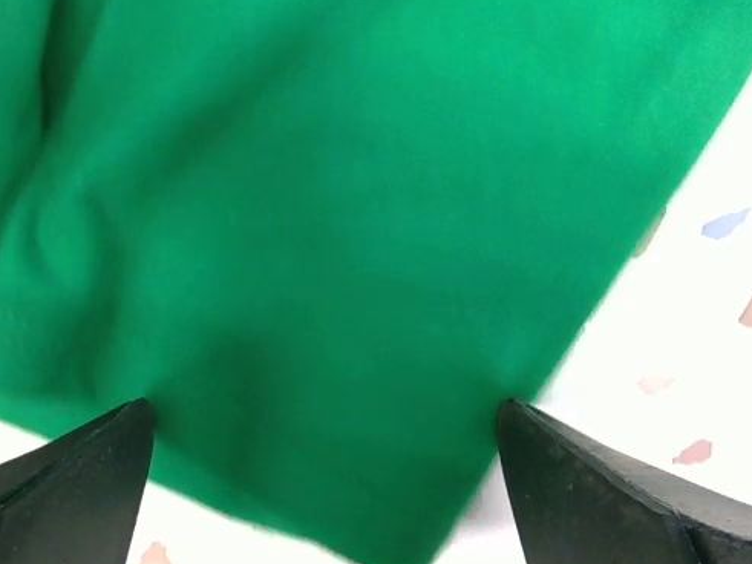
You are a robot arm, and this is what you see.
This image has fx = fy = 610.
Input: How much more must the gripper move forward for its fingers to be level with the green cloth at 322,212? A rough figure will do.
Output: ~3cm
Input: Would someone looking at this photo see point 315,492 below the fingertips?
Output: yes
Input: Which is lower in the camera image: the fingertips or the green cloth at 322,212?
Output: the fingertips
